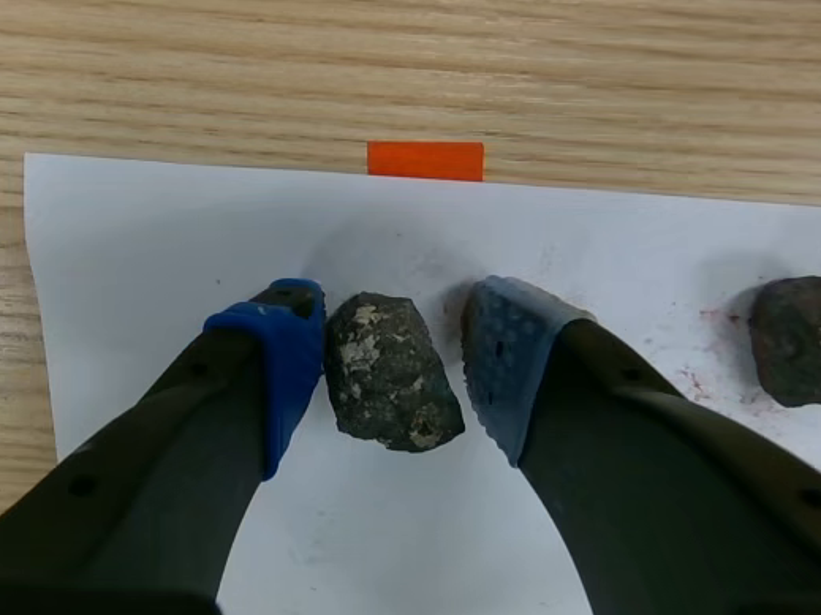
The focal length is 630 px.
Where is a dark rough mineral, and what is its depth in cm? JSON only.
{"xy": [391, 397], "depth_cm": 11.7}
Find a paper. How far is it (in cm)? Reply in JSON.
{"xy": [377, 558], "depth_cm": 13.9}
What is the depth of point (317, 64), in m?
0.102
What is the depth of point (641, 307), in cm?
11.5
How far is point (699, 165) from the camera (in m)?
0.106
